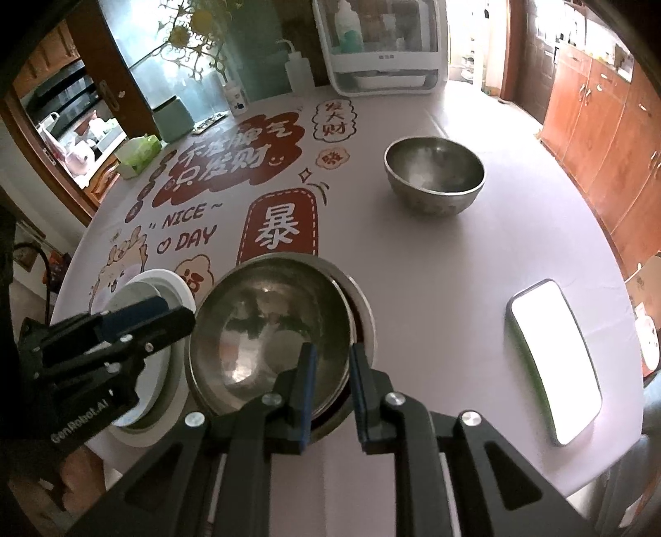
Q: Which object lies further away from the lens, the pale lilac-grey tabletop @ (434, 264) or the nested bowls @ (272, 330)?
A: The pale lilac-grey tabletop.
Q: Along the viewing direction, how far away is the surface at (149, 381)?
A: 0.220 meters.
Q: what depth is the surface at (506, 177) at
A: 0.273 meters.
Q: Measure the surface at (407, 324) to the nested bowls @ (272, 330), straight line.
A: 0.114 meters.
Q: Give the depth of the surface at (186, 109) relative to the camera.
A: 0.525 meters.
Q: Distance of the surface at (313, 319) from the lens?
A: 0.167 meters.
